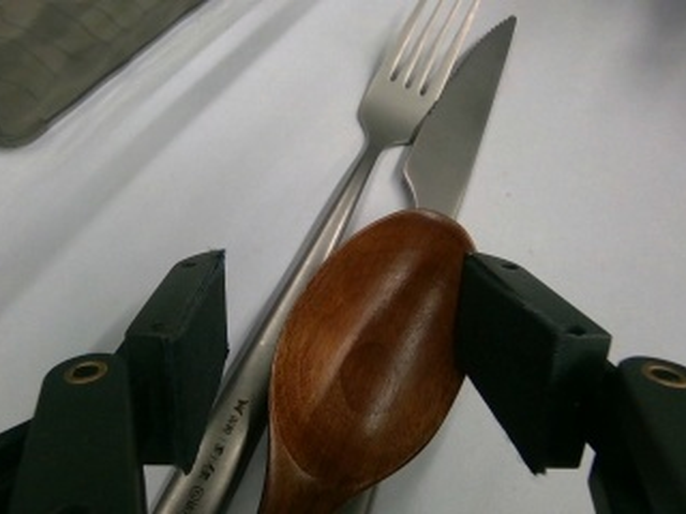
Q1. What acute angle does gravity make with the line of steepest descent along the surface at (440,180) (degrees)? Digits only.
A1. 86

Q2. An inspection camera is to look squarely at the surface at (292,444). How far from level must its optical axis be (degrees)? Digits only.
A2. 76

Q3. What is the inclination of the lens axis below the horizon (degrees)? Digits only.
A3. 61

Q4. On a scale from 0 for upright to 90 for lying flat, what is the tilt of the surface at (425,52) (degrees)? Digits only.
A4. 87

